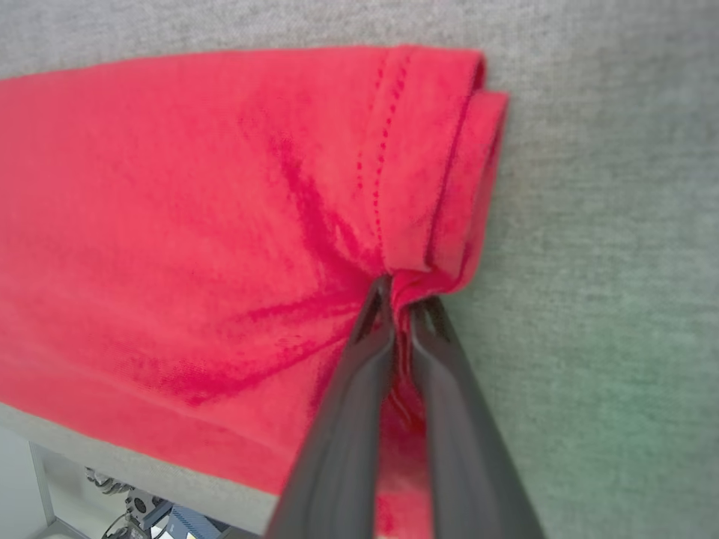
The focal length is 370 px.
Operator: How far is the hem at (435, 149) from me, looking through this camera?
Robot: 75 millimeters
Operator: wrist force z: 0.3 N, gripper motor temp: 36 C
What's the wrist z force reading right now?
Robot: The wrist z force reads 0.3 N.
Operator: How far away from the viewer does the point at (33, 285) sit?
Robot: 153 millimeters
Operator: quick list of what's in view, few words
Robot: red cloth, gripper jaws, grey surface, some hardware in the corner
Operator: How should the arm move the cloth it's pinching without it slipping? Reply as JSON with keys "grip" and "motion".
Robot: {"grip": "keep the jaws closed firmly on the bunched edge", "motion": "lift slowly and let the rest hang before moving sideways"}
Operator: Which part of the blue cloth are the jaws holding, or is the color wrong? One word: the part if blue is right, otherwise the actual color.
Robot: Red
